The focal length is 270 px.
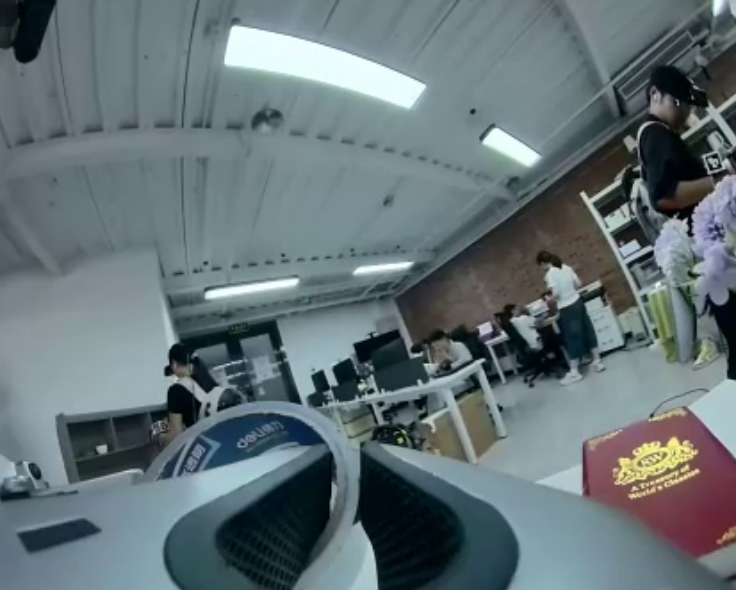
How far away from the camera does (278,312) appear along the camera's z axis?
4425 millimetres

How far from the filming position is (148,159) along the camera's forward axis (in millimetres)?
1503

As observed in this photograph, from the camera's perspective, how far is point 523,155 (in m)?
2.709

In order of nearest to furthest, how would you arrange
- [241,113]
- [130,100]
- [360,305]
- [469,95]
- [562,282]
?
[130,100] → [241,113] → [469,95] → [562,282] → [360,305]

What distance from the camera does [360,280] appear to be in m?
4.737

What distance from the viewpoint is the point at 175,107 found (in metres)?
1.306

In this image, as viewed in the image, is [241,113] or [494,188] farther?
[494,188]

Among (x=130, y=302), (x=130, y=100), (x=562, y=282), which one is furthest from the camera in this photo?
(x=562, y=282)

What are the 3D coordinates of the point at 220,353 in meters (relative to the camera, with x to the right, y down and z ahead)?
(-2.438, 0.957, 3.995)

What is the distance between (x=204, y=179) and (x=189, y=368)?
153.5cm

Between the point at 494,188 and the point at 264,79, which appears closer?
the point at 264,79

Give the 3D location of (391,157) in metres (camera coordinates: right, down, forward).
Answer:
(0.243, -1.363, 2.548)

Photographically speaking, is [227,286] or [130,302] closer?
[130,302]

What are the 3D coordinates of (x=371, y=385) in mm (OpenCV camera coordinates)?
(51, 1054, 3021)

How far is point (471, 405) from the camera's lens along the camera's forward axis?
2182mm

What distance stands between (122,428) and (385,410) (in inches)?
150.41

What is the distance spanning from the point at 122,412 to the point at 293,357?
9.887ft

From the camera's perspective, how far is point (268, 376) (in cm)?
422.1

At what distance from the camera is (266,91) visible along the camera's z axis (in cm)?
152.2

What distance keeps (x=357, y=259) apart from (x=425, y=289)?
5.283 feet

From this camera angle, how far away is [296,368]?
13.754ft

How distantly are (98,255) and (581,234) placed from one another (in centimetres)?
591.4

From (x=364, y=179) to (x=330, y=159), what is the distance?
2.457 feet
